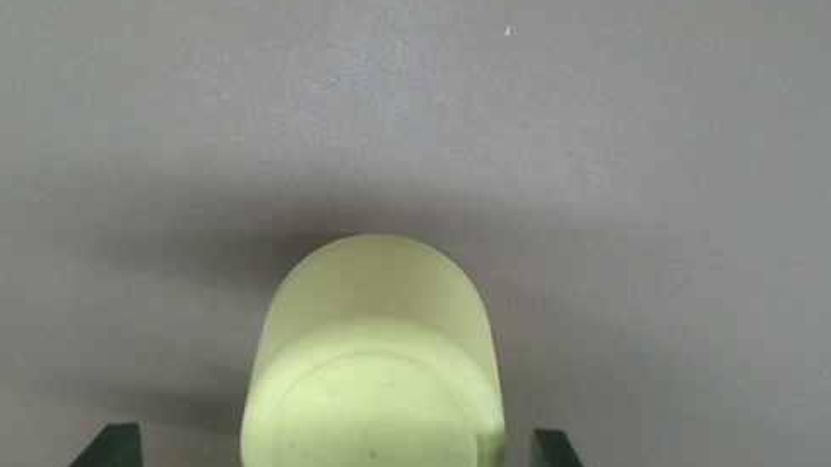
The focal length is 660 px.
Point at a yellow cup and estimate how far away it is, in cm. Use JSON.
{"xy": [373, 426], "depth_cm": 13.5}
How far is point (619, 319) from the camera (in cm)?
21.9
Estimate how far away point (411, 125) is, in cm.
21.5
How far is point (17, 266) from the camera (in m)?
0.216
